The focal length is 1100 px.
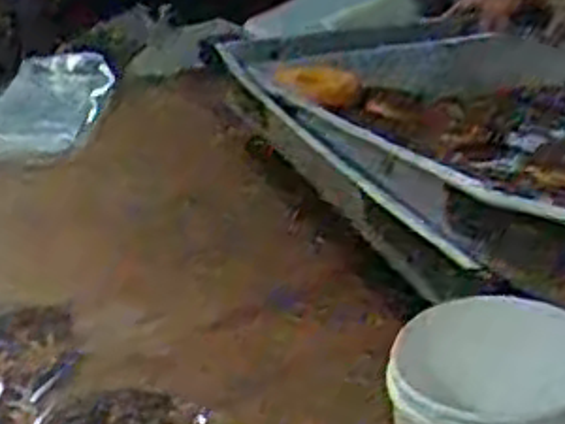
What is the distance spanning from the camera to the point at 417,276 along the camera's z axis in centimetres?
77.2

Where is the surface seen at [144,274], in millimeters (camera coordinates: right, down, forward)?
(-151, 68, 1199)

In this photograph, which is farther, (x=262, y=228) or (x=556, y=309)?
(x=262, y=228)

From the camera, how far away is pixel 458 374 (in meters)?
0.537

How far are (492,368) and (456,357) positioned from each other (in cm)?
1.8

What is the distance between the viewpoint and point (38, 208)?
1.200m

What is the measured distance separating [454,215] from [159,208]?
1.810ft

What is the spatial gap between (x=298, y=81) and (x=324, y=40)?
0.108 meters

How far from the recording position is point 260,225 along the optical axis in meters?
1.157

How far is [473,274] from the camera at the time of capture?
0.661 m

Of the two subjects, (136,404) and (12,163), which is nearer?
(136,404)

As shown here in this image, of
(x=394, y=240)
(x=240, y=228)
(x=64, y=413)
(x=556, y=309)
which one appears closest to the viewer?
(x=556, y=309)

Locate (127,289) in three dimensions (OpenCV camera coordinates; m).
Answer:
(-0.169, 0.084, 1.197)

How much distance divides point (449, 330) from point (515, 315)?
0.120ft

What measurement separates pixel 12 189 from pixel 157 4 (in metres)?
0.272

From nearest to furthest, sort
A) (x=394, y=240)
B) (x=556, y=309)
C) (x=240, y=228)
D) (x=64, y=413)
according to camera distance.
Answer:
(x=556, y=309) < (x=64, y=413) < (x=394, y=240) < (x=240, y=228)

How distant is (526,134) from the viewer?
3.296 ft

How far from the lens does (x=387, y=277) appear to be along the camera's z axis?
827 mm

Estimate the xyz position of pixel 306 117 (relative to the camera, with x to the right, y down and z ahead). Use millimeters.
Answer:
(19, -75, 887)

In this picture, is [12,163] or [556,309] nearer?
[556,309]

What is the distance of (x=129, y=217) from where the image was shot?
119.3 cm

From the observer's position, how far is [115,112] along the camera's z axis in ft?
3.755

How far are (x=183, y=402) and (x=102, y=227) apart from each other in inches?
20.91
